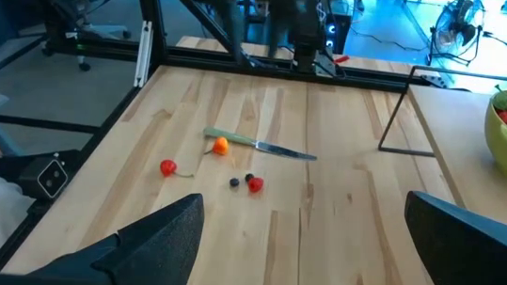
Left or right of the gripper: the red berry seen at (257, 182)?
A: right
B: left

B: left

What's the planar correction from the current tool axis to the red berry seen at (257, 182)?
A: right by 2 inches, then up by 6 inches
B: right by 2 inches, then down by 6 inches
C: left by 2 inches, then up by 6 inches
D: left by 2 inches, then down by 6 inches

D: left by 2 inches, then down by 6 inches

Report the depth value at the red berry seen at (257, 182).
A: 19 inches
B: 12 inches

A: 19 inches

